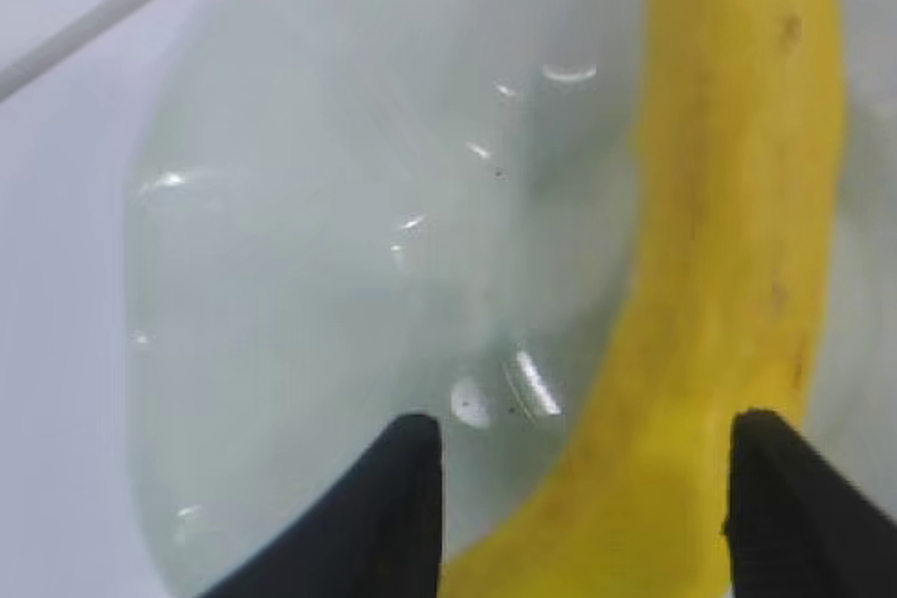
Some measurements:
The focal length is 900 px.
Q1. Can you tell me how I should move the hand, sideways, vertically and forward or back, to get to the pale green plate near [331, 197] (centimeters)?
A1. Left 5.4 centimeters, then up 1.1 centimeters, then forward 8.4 centimeters.

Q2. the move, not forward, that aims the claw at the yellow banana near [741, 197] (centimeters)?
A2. Right 2.8 centimeters, then up 2.3 centimeters.

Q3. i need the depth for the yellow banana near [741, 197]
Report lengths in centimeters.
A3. 15.7 centimeters.

